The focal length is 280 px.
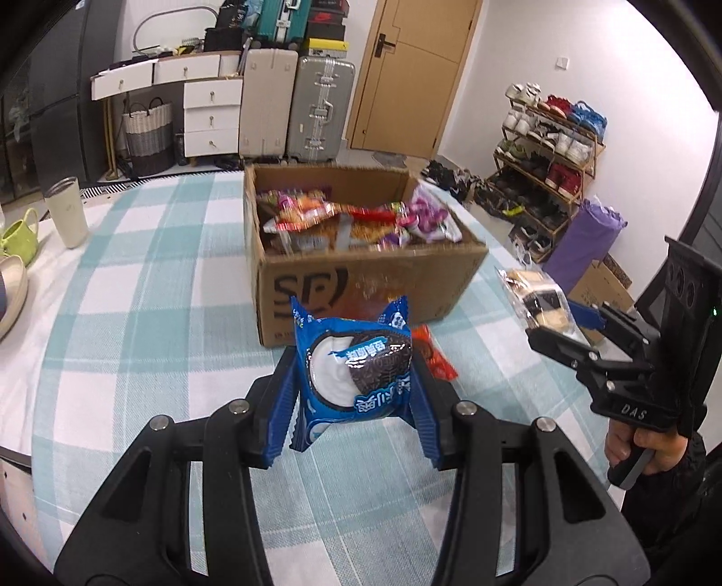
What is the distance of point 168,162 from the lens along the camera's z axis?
168.1 cm

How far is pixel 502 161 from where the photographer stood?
220.9 cm

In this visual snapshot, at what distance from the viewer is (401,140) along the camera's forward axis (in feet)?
9.73

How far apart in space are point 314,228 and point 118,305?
291 millimetres

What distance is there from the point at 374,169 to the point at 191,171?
1.87 m

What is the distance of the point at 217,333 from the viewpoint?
29.0cm

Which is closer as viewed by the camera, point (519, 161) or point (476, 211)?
point (476, 211)

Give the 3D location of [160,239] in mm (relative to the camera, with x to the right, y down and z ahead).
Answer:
(-320, -71, 379)

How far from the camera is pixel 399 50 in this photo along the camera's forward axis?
214.8 cm

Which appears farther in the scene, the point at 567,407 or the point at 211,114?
the point at 211,114

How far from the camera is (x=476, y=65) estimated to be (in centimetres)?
233.1

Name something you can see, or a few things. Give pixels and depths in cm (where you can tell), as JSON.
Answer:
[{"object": "cardboard SF box", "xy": [361, 284], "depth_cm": 26.0}, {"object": "green mug", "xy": [20, 234]}, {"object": "cream tumbler", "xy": [67, 216]}, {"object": "checked tablecloth", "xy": [149, 279], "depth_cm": 31.5}, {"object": "blue Oreo pack", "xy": [356, 374], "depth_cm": 10.1}]

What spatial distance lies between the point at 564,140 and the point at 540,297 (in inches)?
82.85

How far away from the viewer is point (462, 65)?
2.40 metres

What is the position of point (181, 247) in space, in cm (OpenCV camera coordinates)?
(-27.1, -5.5, 37.6)

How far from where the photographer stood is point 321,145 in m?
1.88

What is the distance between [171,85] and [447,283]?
2.35 metres

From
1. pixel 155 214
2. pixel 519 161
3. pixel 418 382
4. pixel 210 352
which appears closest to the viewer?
pixel 418 382
